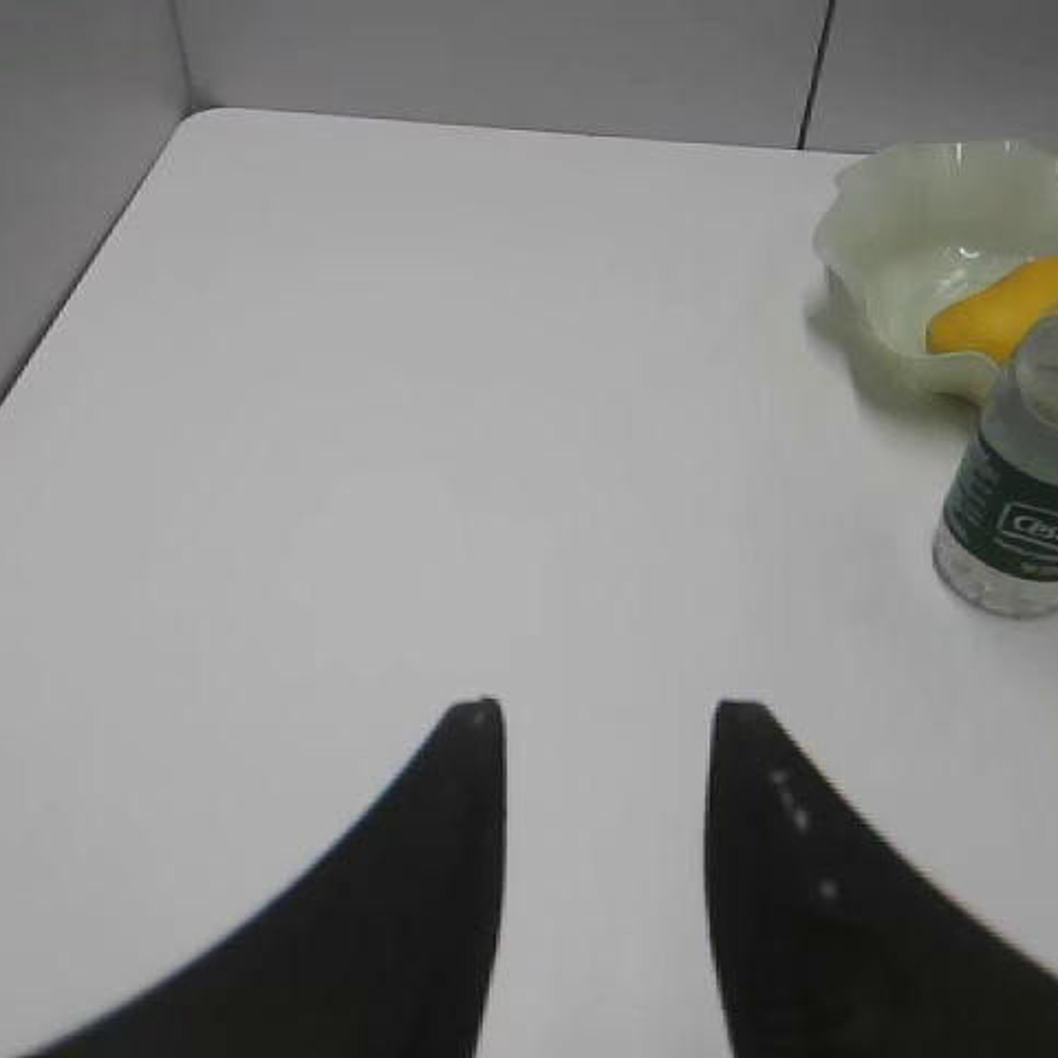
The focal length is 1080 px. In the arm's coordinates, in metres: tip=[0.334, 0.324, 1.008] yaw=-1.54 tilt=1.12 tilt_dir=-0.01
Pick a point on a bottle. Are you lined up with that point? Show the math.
Bottle: pixel (1056, 461)
Where the gripper would land if it went straight down: below the picture
Gap right in the picture: about 0.181 m
Gap up in the picture: about 0.214 m
Picture right, in the arm's axes = (cos(yaw), sin(yaw)) = (cos(-1.54), sin(-1.54)) = (0.031, -1.000)
Picture up, in the arm's axes = (-sin(yaw), cos(yaw)) = (1.000, 0.031)
Move = gap right * picture right + gap up * picture up = 0.181 * (0.031, -1.000) + 0.214 * (1.000, 0.031) = (0.220, -0.174) m
Target = tip + move = (0.334, 0.324) + (0.220, -0.174) = (0.554, 0.150) m
Length of the move = sqrt(0.220^2 + (-0.174)^2) = 0.280 m
Lined up (within 0.02 m)? 0.280 >= 0.02, so no
